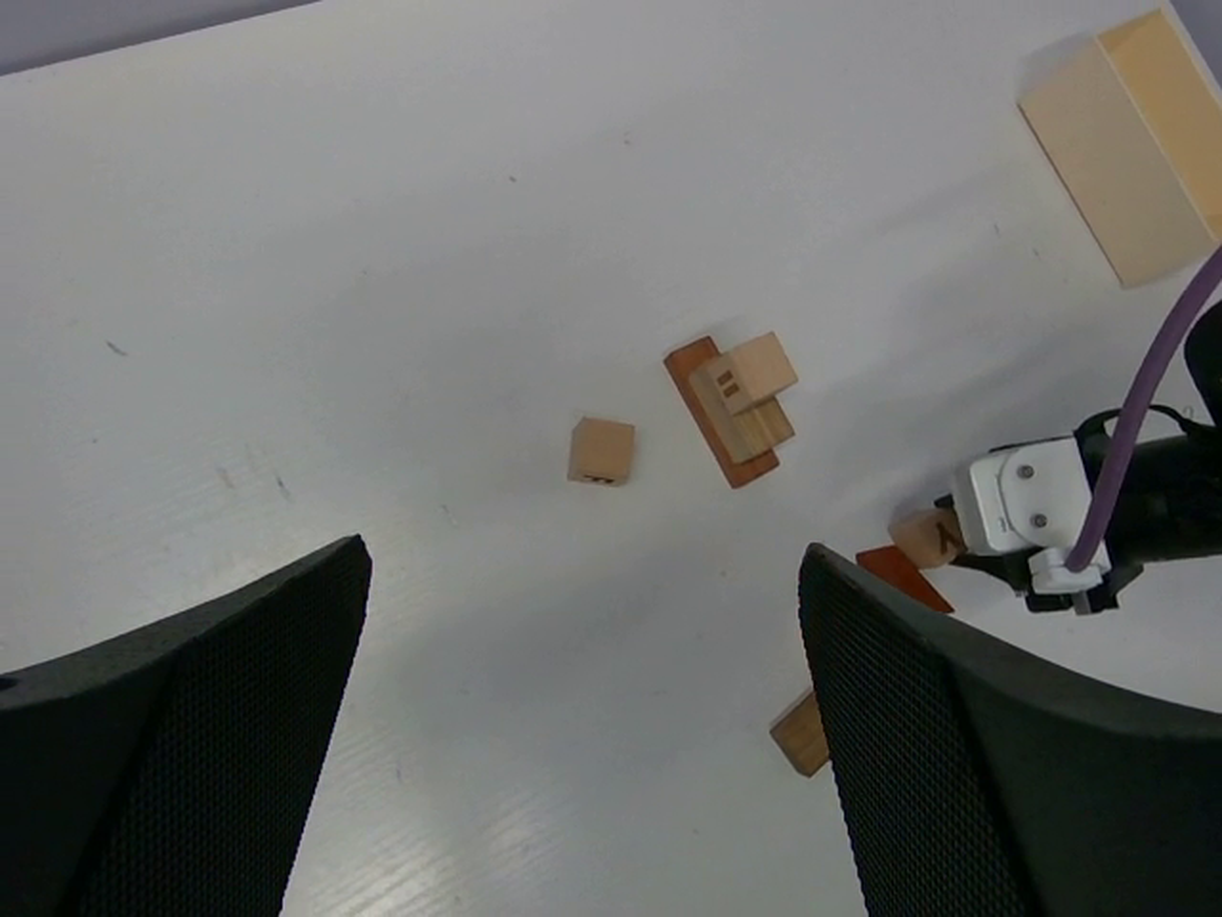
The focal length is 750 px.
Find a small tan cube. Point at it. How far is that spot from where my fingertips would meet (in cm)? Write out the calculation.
Where the fingertips would meet: at (578, 552), depth ~ 14.9 cm
Small tan cube: at (600, 453), depth ~ 40.6 cm
Forward = object depth - fingertip depth = 40.6 - 14.9 = 25.7 cm
Right of the fingertips ~ 0.2 cm
Down from the fingertips ~ -2.3 cm
Total distance = sqrt(forward**2 + right**2 + down**2) = sqrt(25.7**2 + 0.2**2 + (-2.3)**2) = 25.8 cm
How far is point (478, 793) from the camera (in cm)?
38.6
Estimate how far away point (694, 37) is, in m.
0.507
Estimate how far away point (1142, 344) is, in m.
0.551
